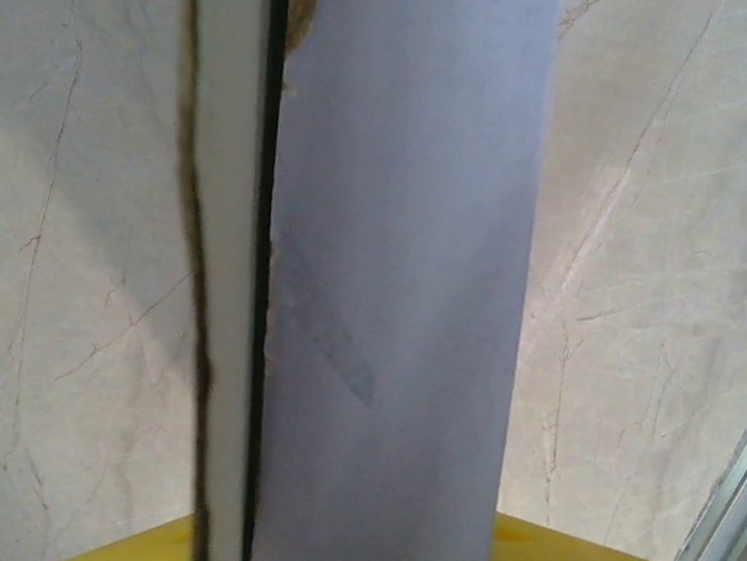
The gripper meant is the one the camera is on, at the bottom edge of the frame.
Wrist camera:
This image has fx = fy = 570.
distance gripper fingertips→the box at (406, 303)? 4.7cm
